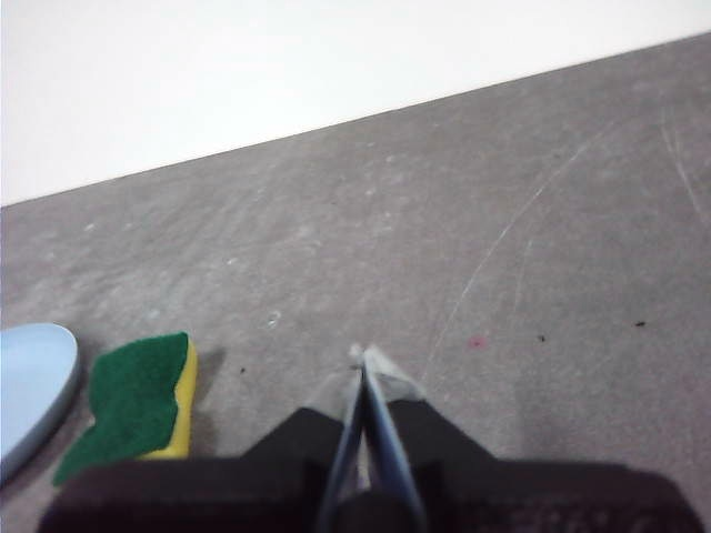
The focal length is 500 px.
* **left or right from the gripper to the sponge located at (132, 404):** Left
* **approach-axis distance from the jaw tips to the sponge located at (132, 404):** 12.9 cm
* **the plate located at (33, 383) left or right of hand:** Left
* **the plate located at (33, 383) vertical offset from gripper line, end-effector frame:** Down by 15.4 cm
